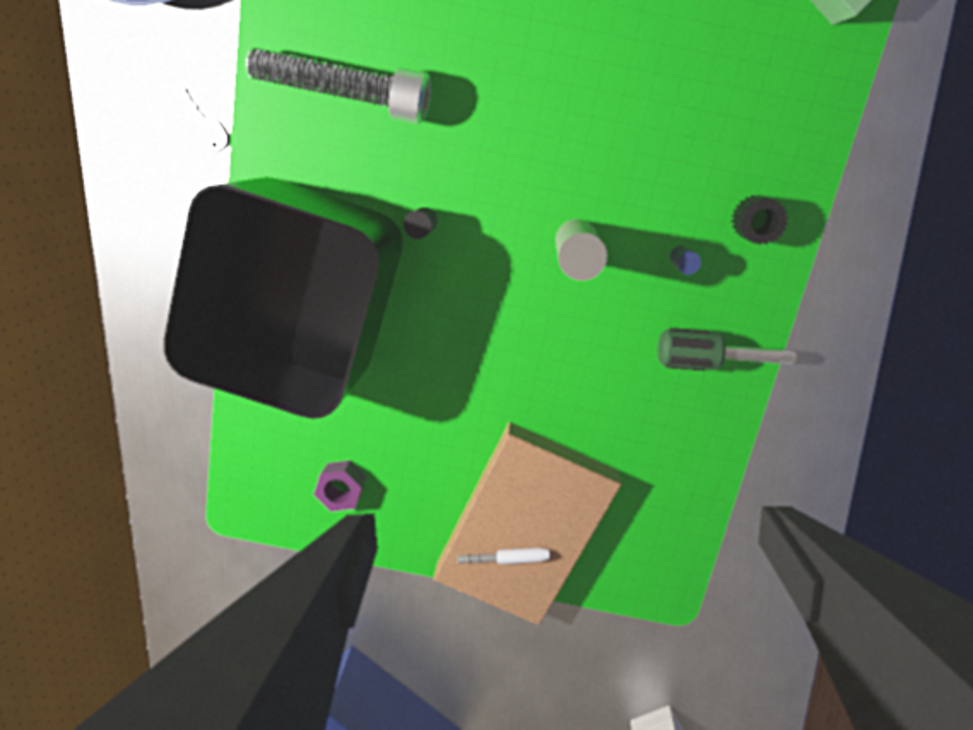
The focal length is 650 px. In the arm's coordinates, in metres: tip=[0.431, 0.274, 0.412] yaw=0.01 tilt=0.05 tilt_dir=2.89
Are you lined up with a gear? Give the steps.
Gear: pixel (770, 224)
Going straight down, the gripper lands at: (549, 251)
Error right in the picture ≈ 0.140 m
Error up in the picture ≈ 0.018 m
Picture right, in the arm's axes = (cos(yaw), sin(yaw)) = (cos(0.01), sin(0.01)) = (1.000, 0.010)
Picture up, in the arm's axes = (-sin(yaw), cos(yaw)) = (-0.010, 1.000)
Move = error right * picture right + error up * picture up = 0.140 * (1.000, 0.010) + 0.018 * (-0.010, 1.000) = (0.140, 0.019) m
New position = tip + move = (0.431, 0.274) + (0.140, 0.019) = (0.571, 0.293) m
Distance to move = sqrt(0.140^2 + 0.019^2) = 0.141 m
Lined up (within 0.02 m)? 0.141 >= 0.02, so no
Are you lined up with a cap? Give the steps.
Cap: pixel (684, 259)
Going straight down, the gripper lands at: (549, 251)
Error right in the picture ≈ 0.084 m
Error up in the picture ≈ -0.001 m
Picture right, in the arm's axes = (cos(yaw), sin(yaw)) = (cos(0.01), sin(0.01)) = (1.000, 0.010)
Picture up, in the arm's axes = (-sin(yaw), cos(yaw)) = (-0.010, 1.000)
Move = error right * picture right + error up * picture up = 0.084 * (1.000, 0.010) + (-0.001) * (-0.010, 1.000) = (0.084, 0.000) m
New position = tip + move = (0.431, 0.274) + (0.084, 0.000) = (0.515, 0.274) m
Distance to move = sqrt(0.084^2 + 0.000^2) = 0.084 m
Lined up (within 0.02 m)? 0.084 >= 0.02, so no
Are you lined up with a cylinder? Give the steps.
Cylinder: pixel (580, 250)
Going straight down, the gripper lands at: (549, 251)
Error right in the picture ≈ 0.017 m
Error up in the picture ≈ 0.012 m
Picture right, in the arm's axes = (cos(yaw), sin(yaw)) = (cos(0.01), sin(0.01)) = (1.000, 0.010)
Picture up, in the arm's axes = (-sin(yaw), cos(yaw)) = (-0.010, 1.000)
Move = error right * picture right + error up * picture up = 0.017 * (1.000, 0.010) + 0.012 * (-0.010, 1.000) = (0.017, 0.012) m
New position = tip + move = (0.431, 0.274) + (0.017, 0.012) = (0.448, 0.286) m
Distance to move = sqrt(0.017^2 + 0.012^2) = 0.021 m
Lined up (within 0.02 m)? 0.021 >= 0.02, so no
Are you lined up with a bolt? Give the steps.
Bolt: pixel (346, 82)
Going straight down, the gripper lands at: (549, 251)
Error right in the picture ≈ -0.123 m
Error up in the picture ≈ 0.109 m
Picture right, in the arm's axes = (cos(yaw), sin(yaw)) = (cos(0.01), sin(0.01)) = (1.000, 0.010)
Picture up, in the arm's axes = (-sin(yaw), cos(yaw)) = (-0.010, 1.000)
Move = error right * picture right + error up * picture up = -0.123 * (1.000, 0.010) + 0.109 * (-0.010, 1.000) = (-0.124, 0.108) m
New position = tip + move = (0.431, 0.274) + (-0.124, 0.108) = (0.307, 0.382) m
Distance to move = sqrt((-0.124)^2 + 0.108^2) = 0.164 m
Lined up (within 0.02 m)? 0.164 >= 0.02, so no
